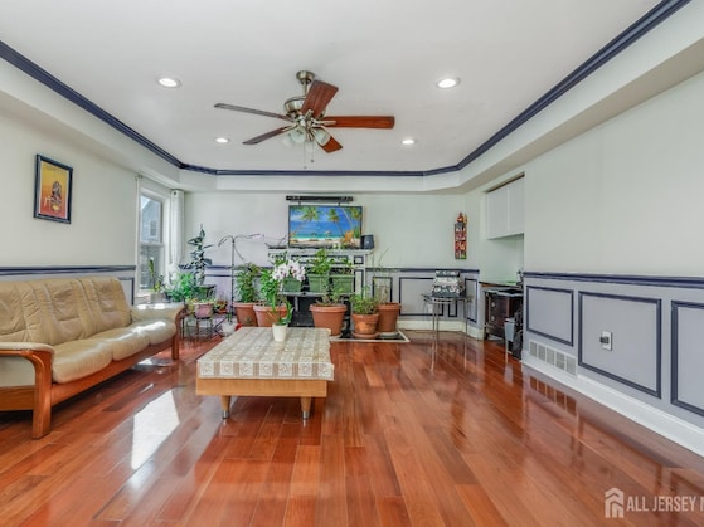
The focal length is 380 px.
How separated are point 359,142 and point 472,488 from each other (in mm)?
3786

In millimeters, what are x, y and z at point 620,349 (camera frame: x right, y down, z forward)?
(2078, 665, 3073)

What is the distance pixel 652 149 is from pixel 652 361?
150cm

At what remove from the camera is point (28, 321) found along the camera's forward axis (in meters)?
2.83

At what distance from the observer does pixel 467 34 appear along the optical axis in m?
2.48

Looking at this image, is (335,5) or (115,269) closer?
(335,5)

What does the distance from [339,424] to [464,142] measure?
362cm

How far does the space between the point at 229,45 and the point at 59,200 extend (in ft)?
7.99

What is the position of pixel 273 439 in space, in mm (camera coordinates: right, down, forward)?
(-494, 1109, 2388)

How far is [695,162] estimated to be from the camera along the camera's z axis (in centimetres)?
252

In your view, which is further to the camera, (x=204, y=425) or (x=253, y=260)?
(x=253, y=260)

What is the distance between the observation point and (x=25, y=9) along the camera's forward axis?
7.14 ft

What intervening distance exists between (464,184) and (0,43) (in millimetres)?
5187

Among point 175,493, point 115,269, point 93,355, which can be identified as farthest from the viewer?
point 115,269

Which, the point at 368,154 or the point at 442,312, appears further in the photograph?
the point at 442,312

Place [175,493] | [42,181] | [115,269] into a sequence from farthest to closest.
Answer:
[115,269] → [42,181] → [175,493]

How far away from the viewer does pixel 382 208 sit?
21.6ft

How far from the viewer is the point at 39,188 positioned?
334cm

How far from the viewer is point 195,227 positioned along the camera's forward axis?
6431 mm

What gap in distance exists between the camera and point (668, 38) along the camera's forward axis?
229 cm

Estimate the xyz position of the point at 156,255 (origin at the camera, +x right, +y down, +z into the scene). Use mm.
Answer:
(-3034, -118, 5804)

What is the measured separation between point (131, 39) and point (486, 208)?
500 centimetres

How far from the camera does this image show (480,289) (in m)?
5.85
